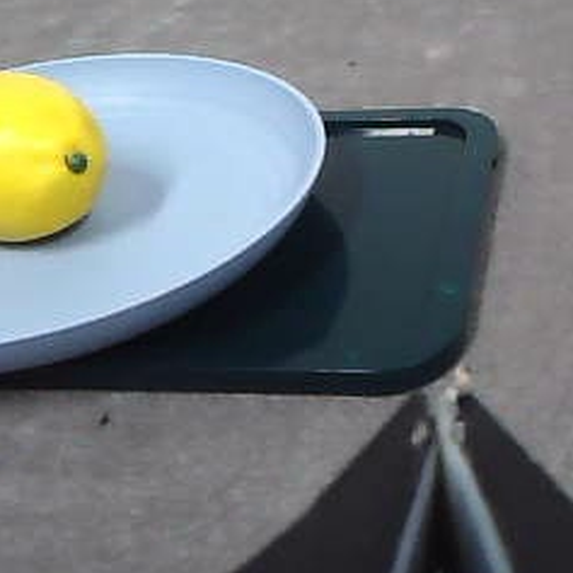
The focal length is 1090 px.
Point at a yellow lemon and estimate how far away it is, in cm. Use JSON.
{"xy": [3, 153], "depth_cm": 34.9}
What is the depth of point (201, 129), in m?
0.43
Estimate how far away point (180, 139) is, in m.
0.43
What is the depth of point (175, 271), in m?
0.36
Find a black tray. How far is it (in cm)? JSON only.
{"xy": [359, 308], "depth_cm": 34.1}
